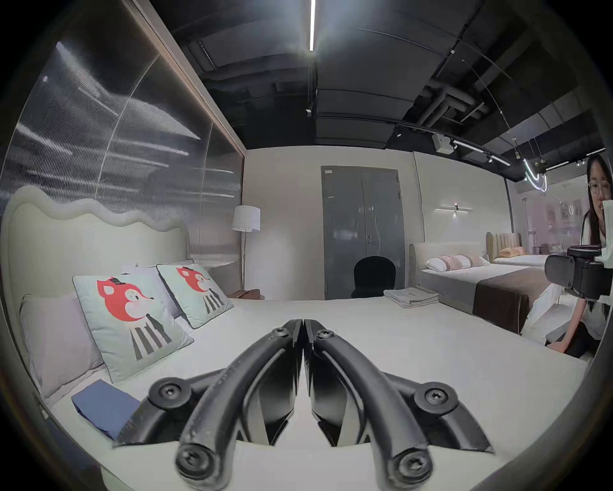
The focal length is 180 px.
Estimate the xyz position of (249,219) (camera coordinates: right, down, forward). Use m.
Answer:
(-0.706, -0.316, 2.153)

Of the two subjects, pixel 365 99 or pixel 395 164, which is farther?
pixel 395 164

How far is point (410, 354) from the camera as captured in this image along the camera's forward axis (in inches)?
19.83

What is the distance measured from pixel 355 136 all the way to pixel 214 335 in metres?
3.307

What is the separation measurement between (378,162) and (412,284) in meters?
2.282

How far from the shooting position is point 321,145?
2971mm

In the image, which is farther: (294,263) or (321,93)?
(294,263)

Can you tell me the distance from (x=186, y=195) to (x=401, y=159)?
353.8 cm

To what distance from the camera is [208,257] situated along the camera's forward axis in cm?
190.0

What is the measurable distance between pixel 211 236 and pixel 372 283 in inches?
76.93

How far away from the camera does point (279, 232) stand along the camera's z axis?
9.608 ft

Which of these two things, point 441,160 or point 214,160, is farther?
point 441,160

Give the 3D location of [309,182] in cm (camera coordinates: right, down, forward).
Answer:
(3.5, -106.1, 295.6)

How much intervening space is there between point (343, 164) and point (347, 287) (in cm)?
212.1

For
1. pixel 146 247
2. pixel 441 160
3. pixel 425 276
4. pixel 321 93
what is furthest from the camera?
pixel 441 160

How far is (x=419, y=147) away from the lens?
117.69 inches

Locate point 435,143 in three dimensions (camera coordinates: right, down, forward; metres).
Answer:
(2.819, -2.243, 2.939)

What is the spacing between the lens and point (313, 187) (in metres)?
2.953

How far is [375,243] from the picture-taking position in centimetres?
293.6

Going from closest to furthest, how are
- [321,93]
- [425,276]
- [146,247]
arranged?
[146,247], [321,93], [425,276]

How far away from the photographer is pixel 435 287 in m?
2.145

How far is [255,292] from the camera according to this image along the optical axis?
1896mm

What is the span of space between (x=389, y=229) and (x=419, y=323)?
8.015ft
